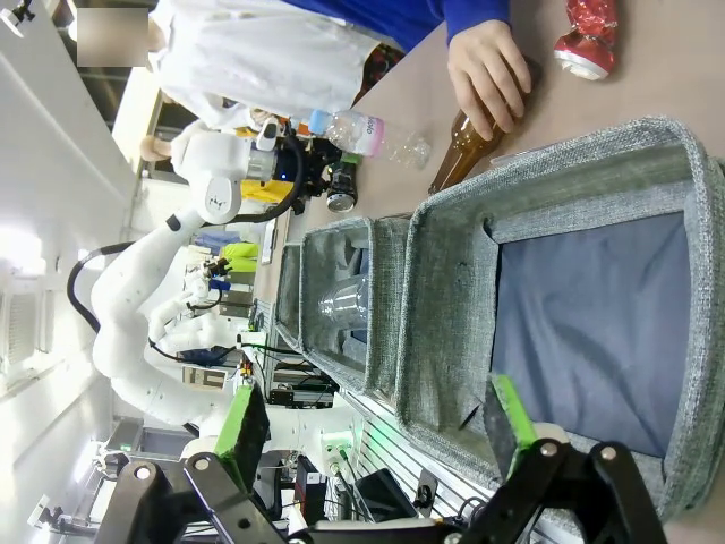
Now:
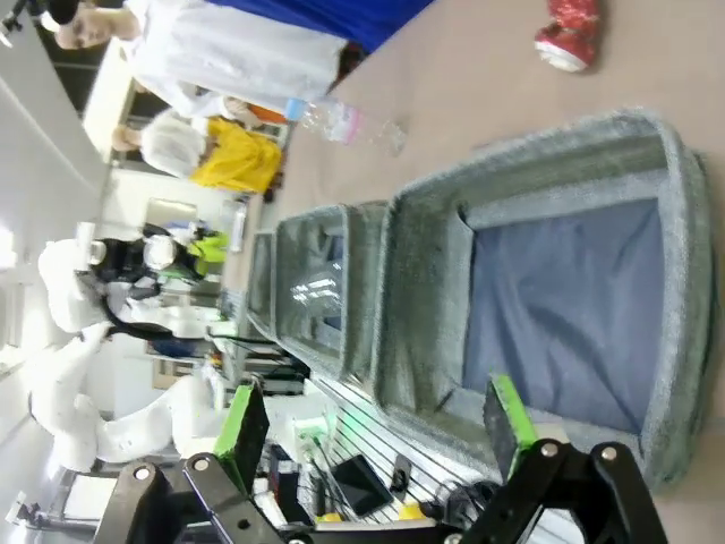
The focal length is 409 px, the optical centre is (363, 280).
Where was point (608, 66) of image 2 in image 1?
[629, 74]
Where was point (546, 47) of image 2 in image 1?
[567, 55]
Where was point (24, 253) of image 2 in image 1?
[55, 260]
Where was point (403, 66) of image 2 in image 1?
[427, 77]
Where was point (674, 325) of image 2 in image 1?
[698, 347]
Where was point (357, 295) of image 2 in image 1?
[382, 308]
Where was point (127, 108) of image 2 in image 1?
[155, 118]
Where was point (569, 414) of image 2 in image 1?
[592, 435]
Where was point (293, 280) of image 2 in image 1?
[321, 293]
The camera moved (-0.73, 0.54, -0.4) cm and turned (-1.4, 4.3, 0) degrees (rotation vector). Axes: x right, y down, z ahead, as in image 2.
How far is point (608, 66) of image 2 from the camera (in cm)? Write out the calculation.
In image 1: (629, 74)
Lens distortion: too large to triangulate
Estimated depth ≈ 26.3 cm
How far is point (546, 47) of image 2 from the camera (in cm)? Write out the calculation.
In image 1: (567, 55)
Lens distortion: too large to triangulate
Estimated depth ≈ 27.3 cm
